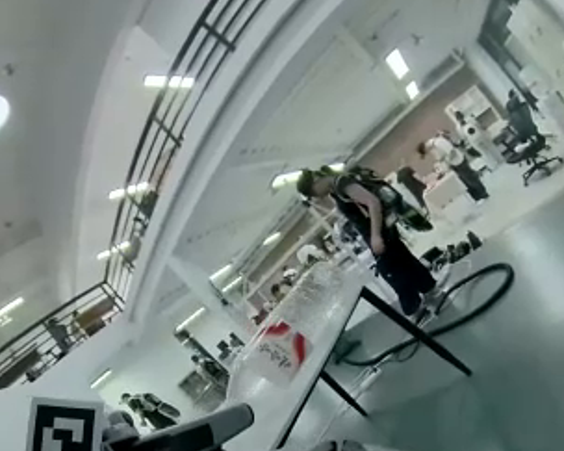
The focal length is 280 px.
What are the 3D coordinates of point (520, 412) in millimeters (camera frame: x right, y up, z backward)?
(826, -614, -604)

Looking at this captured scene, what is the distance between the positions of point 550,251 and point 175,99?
3981 mm

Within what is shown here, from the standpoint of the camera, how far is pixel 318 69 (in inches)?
132.78

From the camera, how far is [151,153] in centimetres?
388.2

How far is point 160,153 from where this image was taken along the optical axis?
3.79 meters

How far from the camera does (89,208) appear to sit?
5947 mm

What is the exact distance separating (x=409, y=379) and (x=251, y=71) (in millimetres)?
2852

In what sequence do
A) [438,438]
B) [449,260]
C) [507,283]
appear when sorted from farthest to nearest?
[449,260] > [507,283] > [438,438]

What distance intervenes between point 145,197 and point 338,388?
4121 millimetres

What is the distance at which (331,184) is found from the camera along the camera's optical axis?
2.02m

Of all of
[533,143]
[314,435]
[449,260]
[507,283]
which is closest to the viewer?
[507,283]

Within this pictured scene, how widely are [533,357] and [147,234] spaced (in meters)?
4.35

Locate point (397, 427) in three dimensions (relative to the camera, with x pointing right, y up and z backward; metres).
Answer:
(0.540, -0.963, -1.038)

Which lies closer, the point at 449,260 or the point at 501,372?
the point at 501,372

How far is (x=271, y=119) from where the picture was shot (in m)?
3.70

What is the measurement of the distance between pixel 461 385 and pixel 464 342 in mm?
320

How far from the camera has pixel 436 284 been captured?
2.01 meters

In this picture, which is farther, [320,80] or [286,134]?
[286,134]

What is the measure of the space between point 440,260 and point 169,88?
12.729ft

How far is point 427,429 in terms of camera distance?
34.89 inches

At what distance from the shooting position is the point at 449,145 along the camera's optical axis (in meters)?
4.04

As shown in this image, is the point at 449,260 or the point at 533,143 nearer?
the point at 449,260

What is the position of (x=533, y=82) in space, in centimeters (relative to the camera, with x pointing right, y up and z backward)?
(334.4, 232.8, -303.8)
